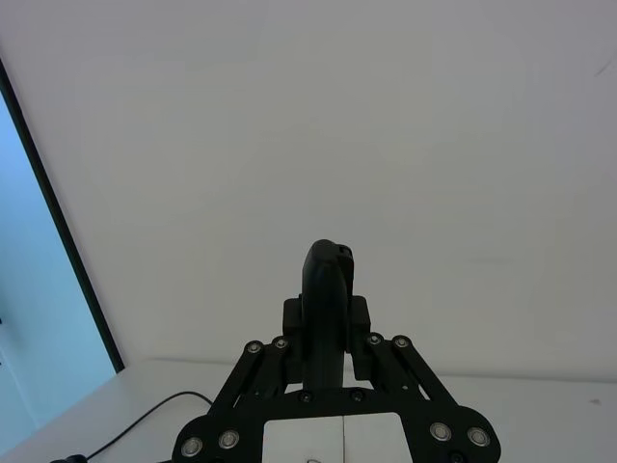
Where in the image do you see the pale blue pane, and how far from the camera (in cm)? (Use "None" if it's out of view.) <29, 319>, 97.7 centimetres
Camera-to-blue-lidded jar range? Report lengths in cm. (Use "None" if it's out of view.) None
Please tell me whether the surface at <490, 68> or the surface at <330, 199> is farther from the camera. the surface at <330, 199>
